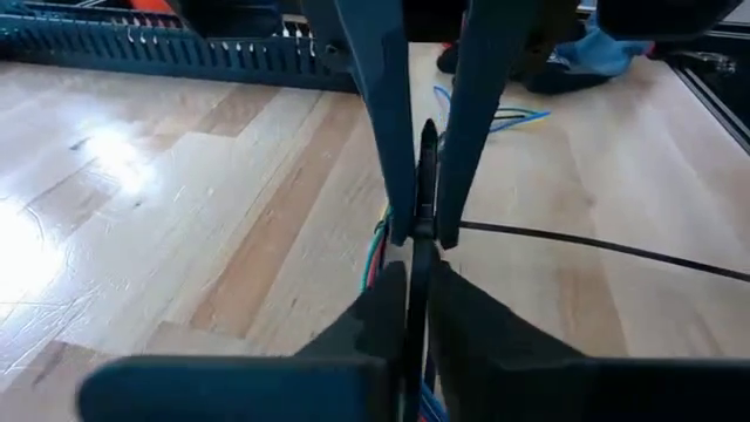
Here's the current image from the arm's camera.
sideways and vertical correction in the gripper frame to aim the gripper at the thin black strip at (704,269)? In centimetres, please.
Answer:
Right: 17.8 cm, down: 4.8 cm
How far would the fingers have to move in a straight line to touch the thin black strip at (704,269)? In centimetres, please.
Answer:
Approx. 20.8 cm
